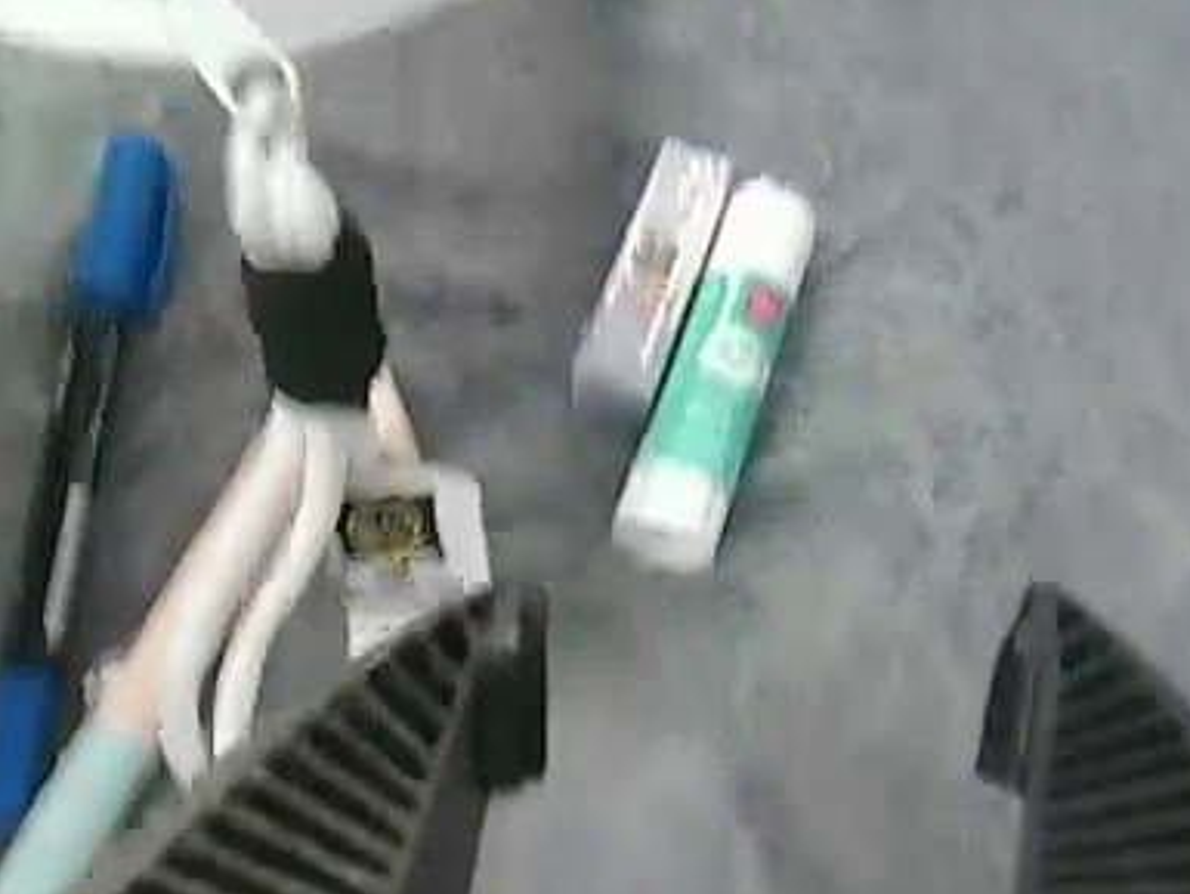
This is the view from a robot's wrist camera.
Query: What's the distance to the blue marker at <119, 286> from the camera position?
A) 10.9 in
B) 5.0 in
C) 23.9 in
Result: A)
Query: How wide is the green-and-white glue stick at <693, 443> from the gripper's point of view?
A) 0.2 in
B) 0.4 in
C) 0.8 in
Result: C)
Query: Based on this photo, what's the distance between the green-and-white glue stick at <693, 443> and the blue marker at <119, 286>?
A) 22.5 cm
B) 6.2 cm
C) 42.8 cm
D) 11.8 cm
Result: D)
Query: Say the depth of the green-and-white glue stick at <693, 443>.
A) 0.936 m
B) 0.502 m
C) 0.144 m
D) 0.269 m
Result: D)
